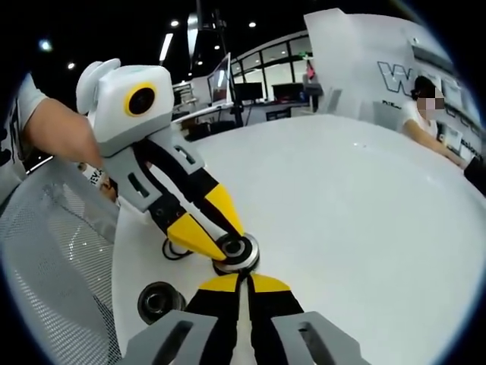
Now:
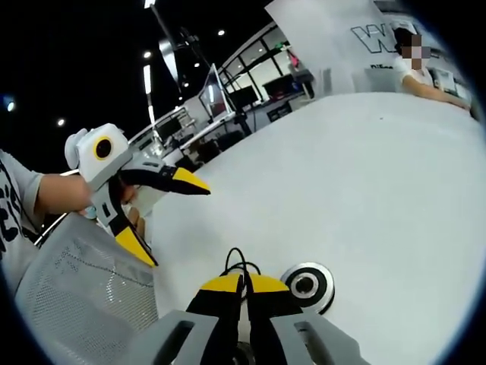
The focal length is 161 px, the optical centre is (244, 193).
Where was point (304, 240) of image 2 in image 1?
[248, 220]
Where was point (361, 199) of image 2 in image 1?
[311, 202]
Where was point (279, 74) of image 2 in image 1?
[291, 80]
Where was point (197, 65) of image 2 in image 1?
[217, 47]
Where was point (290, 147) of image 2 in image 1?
[269, 147]
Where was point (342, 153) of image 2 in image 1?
[313, 163]
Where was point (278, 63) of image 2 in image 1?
[294, 70]
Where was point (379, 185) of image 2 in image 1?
[333, 196]
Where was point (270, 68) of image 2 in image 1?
[285, 72]
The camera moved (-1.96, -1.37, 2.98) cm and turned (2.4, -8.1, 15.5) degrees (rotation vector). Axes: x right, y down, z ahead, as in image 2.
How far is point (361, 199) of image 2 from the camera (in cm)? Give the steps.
In image 1: (311, 202)
Lens distortion: too large to triangulate
Estimated depth ≈ 14.3 cm
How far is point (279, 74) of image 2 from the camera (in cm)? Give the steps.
In image 1: (291, 80)
Lens distortion: too large to triangulate
Estimated depth ≈ 245.7 cm
